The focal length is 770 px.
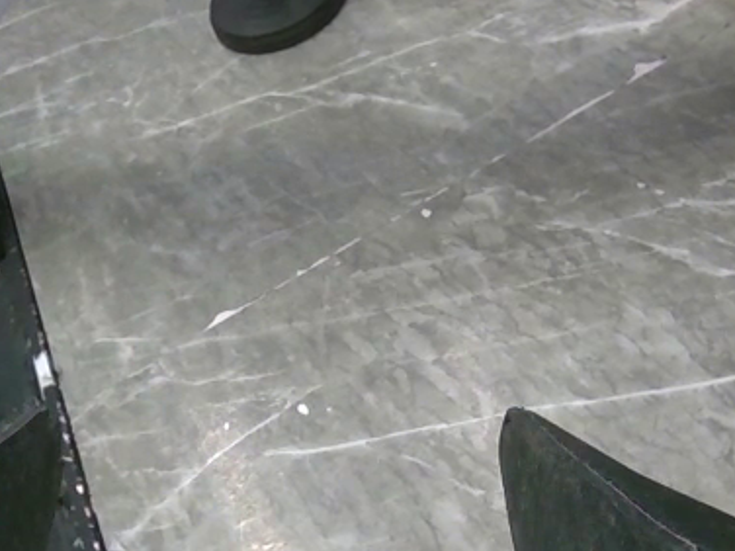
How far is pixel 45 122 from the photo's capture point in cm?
63.3

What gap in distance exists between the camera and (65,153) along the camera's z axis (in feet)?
1.977

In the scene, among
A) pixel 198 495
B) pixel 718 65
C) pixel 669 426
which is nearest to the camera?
pixel 669 426

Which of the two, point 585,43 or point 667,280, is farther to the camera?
point 585,43

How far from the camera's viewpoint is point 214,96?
1.936 ft

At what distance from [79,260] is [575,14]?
37.8 cm

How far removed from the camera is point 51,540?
414mm

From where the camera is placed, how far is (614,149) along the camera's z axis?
1.531 ft

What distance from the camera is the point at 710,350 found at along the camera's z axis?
385mm

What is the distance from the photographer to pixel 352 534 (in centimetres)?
37.6

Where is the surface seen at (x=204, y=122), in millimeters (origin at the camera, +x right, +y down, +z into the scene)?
(-123, -114, 577)

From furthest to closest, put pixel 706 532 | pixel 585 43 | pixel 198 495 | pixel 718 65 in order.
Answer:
pixel 585 43
pixel 718 65
pixel 198 495
pixel 706 532

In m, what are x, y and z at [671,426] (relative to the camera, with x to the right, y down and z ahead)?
(0.143, 0.072, 0.369)

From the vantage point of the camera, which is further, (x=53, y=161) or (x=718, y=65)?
(x=53, y=161)

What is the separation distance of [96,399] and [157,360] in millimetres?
45

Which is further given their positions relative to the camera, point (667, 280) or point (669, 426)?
point (667, 280)

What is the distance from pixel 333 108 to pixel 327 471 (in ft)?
0.873

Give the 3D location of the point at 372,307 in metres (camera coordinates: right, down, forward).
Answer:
(0.002, 0.019, 0.448)

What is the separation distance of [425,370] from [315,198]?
150 millimetres

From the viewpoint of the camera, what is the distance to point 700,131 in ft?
1.503

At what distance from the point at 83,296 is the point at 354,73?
0.812 feet

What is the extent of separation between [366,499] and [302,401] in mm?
70

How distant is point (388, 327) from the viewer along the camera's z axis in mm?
438
